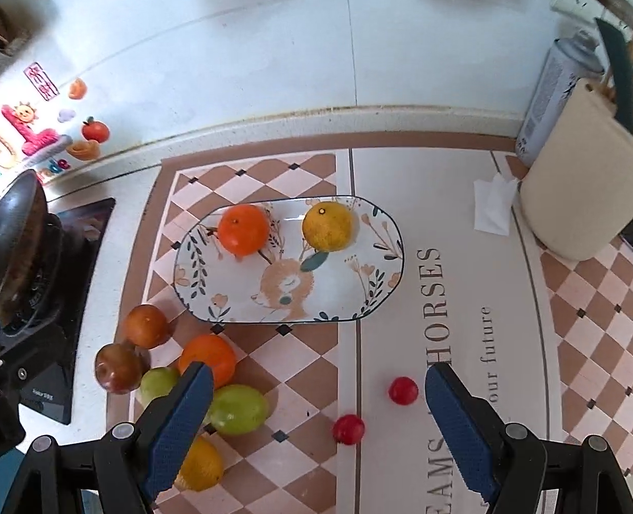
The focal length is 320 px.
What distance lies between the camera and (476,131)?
0.45 metres

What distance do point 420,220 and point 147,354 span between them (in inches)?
15.83

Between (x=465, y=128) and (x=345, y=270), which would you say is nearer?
(x=345, y=270)

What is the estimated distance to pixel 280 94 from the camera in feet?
1.39

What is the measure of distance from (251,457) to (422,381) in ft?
0.68

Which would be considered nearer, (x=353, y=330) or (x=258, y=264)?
(x=353, y=330)

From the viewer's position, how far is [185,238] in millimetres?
399

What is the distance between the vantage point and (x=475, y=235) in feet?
1.24

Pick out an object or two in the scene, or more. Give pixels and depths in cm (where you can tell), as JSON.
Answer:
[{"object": "yellow citrus", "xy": [327, 226], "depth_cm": 34.1}, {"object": "spray can", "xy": [554, 97], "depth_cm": 29.3}, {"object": "tissue", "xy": [492, 202], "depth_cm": 36.9}, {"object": "checkered mat", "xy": [603, 317]}, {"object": "cream utensil holder", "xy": [592, 189]}, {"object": "oval patterned plate", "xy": [362, 287], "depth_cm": 35.7}]

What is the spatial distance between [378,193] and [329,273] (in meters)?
0.14

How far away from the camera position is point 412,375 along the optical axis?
314 millimetres

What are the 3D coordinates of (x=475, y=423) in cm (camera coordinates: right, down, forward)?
(4.4, 4.5, 7.1)

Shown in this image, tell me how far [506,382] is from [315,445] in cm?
22.6

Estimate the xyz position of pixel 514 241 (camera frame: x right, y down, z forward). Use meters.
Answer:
(0.264, -0.026, 0.366)

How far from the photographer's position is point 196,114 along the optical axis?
0.45m

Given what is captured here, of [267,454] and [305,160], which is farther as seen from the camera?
[305,160]

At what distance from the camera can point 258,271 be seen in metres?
0.39

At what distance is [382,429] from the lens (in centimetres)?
29.3
